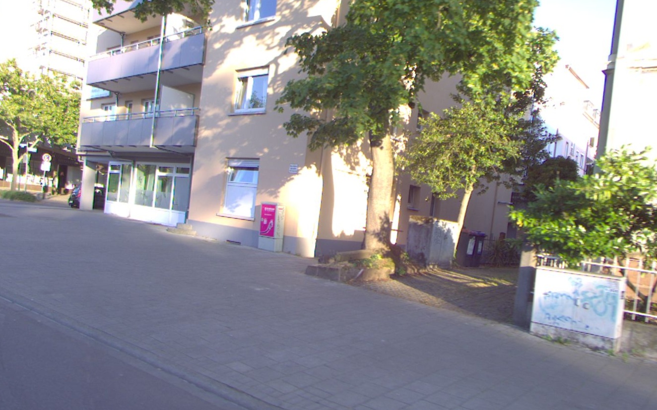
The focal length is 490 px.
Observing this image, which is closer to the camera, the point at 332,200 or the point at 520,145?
the point at 520,145

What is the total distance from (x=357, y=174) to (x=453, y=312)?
26.8 feet

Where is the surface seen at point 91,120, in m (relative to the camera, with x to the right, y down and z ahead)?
(-11.02, -3.76, 24.44)

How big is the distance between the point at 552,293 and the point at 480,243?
8.08 meters

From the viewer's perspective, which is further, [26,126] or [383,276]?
[26,126]

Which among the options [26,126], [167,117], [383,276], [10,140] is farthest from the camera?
[10,140]

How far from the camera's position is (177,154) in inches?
841

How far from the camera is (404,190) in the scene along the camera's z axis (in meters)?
17.6

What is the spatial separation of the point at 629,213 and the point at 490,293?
358cm

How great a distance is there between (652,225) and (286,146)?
1001cm

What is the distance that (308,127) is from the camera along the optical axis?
1133cm

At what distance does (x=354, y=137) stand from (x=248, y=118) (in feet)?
23.0

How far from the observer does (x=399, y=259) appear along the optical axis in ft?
37.8

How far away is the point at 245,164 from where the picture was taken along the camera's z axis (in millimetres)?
15985

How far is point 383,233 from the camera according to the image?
11340 millimetres

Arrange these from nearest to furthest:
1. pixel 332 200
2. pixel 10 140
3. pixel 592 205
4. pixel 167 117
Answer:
pixel 592 205
pixel 332 200
pixel 167 117
pixel 10 140

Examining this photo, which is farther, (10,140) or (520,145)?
(10,140)

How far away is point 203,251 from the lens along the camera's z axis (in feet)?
42.1

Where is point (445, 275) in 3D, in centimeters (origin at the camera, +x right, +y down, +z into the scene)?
(285, 165, 1159)

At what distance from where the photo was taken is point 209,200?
669 inches

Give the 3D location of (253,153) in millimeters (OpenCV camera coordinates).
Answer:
(-2280, -1504, 15620)

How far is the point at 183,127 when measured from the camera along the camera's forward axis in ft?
59.8

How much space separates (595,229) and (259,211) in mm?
10020
